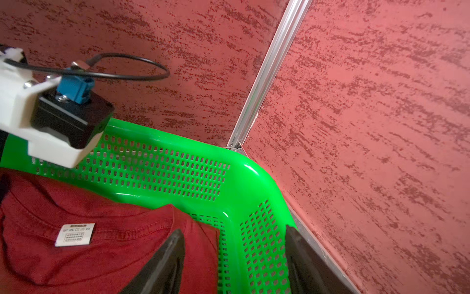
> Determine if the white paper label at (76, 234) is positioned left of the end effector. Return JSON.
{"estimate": true}
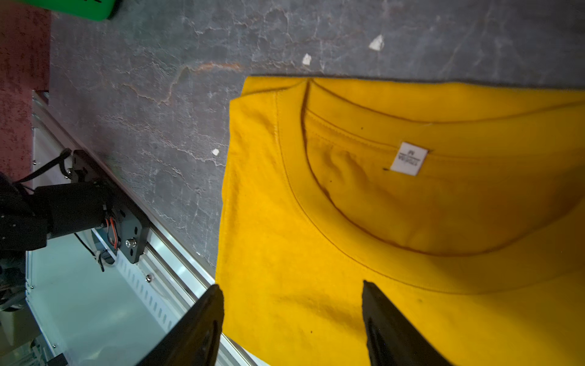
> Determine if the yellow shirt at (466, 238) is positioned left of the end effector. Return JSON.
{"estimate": false}
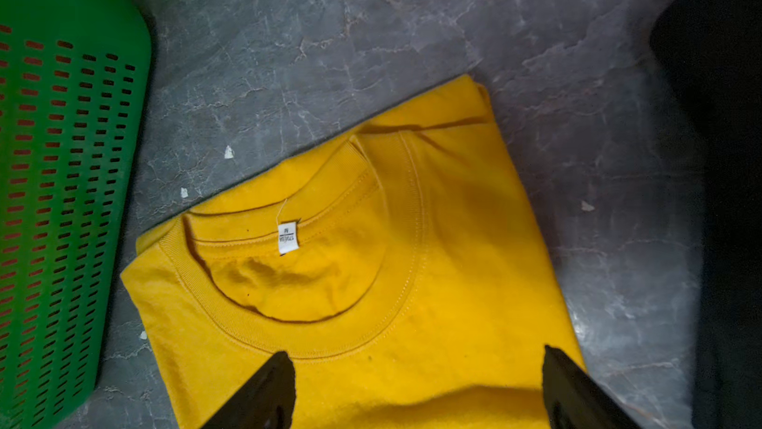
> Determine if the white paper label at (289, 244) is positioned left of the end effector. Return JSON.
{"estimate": true}
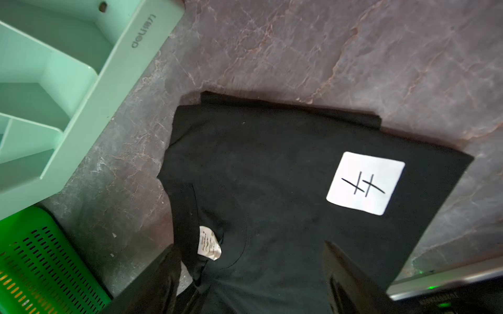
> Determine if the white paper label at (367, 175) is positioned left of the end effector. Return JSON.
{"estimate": false}
